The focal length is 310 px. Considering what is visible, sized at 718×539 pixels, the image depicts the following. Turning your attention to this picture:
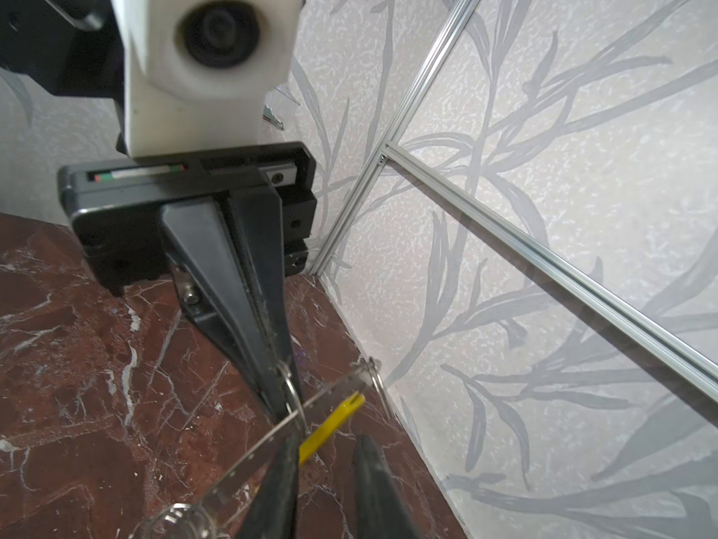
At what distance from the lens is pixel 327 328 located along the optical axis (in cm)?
73.6

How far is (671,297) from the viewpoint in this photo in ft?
1.454

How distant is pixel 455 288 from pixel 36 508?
65.4 cm

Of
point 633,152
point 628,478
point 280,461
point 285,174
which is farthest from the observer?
point 633,152

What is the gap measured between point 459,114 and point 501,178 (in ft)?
0.594

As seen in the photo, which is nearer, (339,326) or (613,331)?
(613,331)

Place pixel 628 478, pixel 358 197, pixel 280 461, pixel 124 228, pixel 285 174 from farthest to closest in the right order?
1. pixel 358 197
2. pixel 628 478
3. pixel 285 174
4. pixel 124 228
5. pixel 280 461

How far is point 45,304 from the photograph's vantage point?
15.03 inches

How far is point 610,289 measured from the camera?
48.4 centimetres

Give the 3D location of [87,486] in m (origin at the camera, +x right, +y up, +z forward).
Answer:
(-0.276, -0.207, 0.277)

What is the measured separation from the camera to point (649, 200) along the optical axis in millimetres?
474

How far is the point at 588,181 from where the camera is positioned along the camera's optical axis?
0.525 m

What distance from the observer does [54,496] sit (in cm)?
25.8

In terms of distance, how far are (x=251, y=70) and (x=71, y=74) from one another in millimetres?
130

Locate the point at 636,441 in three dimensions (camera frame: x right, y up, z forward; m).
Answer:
(0.354, -0.209, 0.441)

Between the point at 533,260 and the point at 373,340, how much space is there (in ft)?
1.284

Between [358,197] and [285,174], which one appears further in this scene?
[358,197]

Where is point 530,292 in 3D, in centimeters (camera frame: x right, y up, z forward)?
(28.3, -3.7, 55.3)

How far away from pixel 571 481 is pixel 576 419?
0.270ft

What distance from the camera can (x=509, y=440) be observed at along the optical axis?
0.537 metres

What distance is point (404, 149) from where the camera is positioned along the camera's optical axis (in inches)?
31.14

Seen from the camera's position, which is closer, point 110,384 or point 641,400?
point 110,384

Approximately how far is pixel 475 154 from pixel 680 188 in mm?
299
